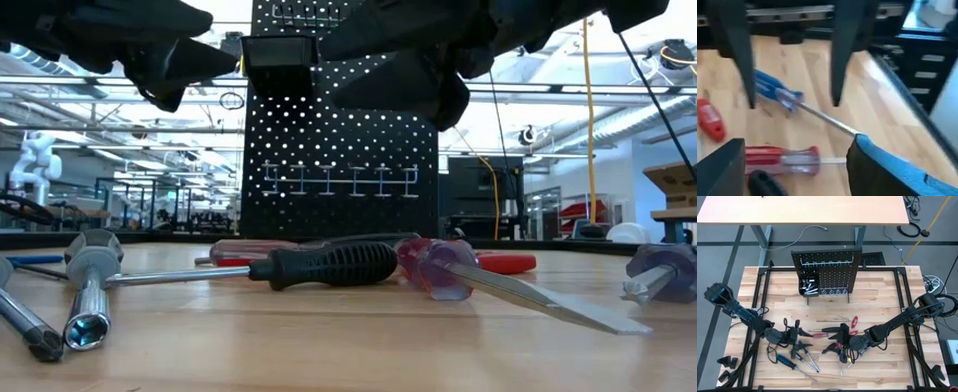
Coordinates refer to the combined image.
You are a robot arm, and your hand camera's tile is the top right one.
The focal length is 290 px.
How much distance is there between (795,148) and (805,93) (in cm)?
12.7

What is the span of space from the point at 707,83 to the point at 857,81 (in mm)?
246

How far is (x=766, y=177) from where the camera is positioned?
25.7cm

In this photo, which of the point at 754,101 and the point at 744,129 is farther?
the point at 744,129

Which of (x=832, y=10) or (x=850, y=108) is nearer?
(x=832, y=10)

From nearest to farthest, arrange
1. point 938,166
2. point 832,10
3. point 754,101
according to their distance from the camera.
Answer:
1. point 754,101
2. point 832,10
3. point 938,166

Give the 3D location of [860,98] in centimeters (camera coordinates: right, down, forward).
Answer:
(4.7, 0.0, 46.1)

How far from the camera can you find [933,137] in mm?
407

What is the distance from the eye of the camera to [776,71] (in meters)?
0.481

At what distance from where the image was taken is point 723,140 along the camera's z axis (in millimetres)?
317

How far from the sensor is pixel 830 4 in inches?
8.81

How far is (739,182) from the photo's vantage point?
0.286 ft

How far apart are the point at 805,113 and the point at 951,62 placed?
1.528 feet

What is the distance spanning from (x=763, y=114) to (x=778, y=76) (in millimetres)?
112

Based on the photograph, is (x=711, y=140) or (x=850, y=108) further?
(x=850, y=108)

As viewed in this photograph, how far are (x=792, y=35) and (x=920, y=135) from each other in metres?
0.240

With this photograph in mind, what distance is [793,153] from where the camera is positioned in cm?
29.2

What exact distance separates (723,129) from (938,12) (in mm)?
4322

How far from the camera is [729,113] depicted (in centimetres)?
36.2

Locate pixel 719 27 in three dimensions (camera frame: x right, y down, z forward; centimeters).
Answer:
(-7.7, -5.1, 19.8)

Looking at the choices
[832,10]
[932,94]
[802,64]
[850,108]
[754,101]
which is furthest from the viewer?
[932,94]

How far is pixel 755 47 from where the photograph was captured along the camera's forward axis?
553 millimetres

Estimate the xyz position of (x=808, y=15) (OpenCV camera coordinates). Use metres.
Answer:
(-0.015, -0.062, 0.221)
